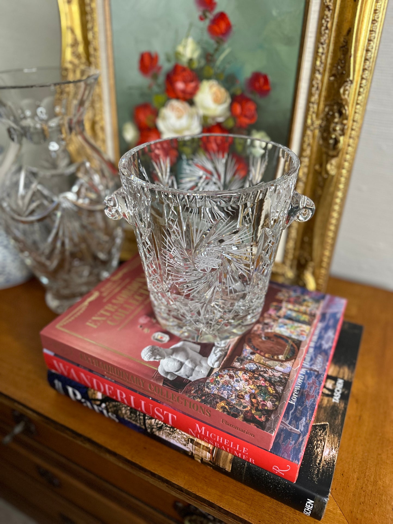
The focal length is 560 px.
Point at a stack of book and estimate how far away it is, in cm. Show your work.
Pixel: (216, 383)
Opposite edges: (41, 333), (342, 419)
Size in pixels = √((342 - 41)² + (419 - 333)²) = 313 px
Actual size ≈ 32.8 cm
Distance = focal length · actual size / size in pixels = 560 · 32.8 / 313 = 58.7 cm
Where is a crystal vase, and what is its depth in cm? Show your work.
Pixel: (208, 227)
Opposite edges: (203, 341), (213, 136)
Size in pixels = √((213 - 203)² + (341 - 136)²) = 205 px
Actual size ≈ 20.9 cm
Distance = focal length · actual size / size in pixels = 560 · 20.9 / 205 = 57.1 cm
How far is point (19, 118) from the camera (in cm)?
69.1
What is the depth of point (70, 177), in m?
0.769
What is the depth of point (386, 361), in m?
0.693
